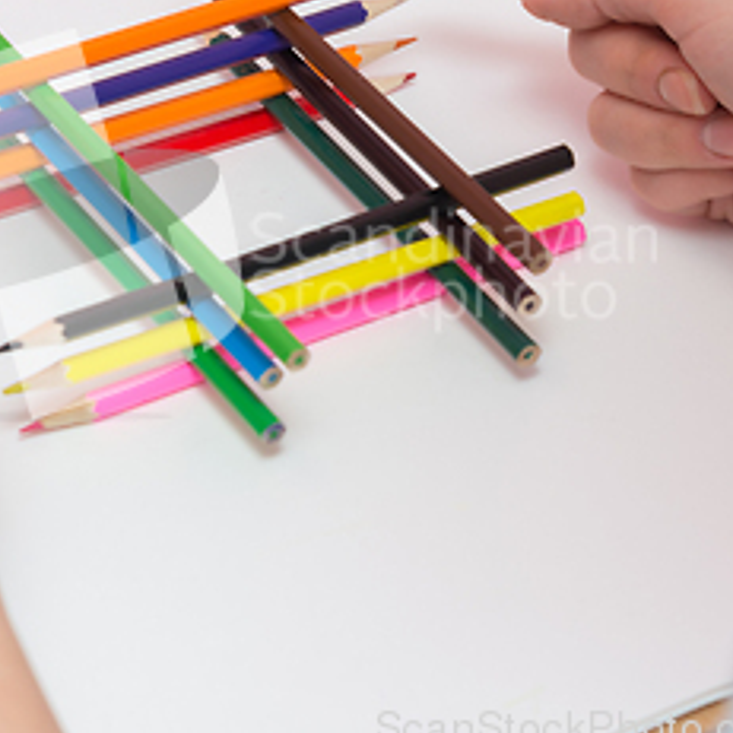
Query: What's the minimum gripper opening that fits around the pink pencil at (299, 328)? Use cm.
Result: 0.7 cm or so.
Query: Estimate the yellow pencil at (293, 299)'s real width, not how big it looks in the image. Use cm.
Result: Close to 0.8 cm.
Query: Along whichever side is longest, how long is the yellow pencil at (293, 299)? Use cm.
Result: Best guess, 16.8 cm.
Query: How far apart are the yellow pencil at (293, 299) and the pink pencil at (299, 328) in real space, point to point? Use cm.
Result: About 1.3 cm, straight-line.
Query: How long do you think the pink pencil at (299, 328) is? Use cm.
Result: It measures roughly 17.1 cm.
